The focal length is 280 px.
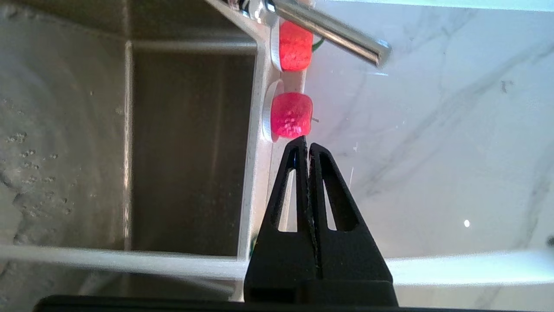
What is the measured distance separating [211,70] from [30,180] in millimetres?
268

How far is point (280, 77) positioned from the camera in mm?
498

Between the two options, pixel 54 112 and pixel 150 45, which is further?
pixel 150 45

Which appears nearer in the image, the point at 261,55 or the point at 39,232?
the point at 39,232

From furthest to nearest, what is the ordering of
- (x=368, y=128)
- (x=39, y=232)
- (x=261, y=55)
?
(x=368, y=128)
(x=261, y=55)
(x=39, y=232)

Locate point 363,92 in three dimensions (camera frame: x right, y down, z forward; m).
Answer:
(0.164, -0.131, 0.542)

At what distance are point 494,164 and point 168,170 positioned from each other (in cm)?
58.2

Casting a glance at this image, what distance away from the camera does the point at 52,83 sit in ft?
1.057

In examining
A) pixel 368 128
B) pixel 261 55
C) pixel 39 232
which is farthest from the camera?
pixel 368 128

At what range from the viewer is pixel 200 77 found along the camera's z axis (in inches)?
17.27

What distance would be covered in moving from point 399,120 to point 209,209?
0.388 meters

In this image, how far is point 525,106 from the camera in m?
0.492

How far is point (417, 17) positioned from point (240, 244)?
0.517m

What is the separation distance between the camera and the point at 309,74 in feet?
1.814

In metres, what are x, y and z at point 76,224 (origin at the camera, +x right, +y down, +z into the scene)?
(-0.274, 0.086, 0.378)

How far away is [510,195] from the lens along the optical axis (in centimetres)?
51.1

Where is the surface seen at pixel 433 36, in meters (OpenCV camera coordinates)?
(0.285, -0.229, 0.510)

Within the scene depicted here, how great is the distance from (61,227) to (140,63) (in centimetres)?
26.3

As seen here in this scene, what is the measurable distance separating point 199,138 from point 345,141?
11.04 inches

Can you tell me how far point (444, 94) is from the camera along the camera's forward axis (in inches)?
20.33

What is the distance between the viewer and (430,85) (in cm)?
52.0

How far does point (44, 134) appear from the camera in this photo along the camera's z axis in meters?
0.320
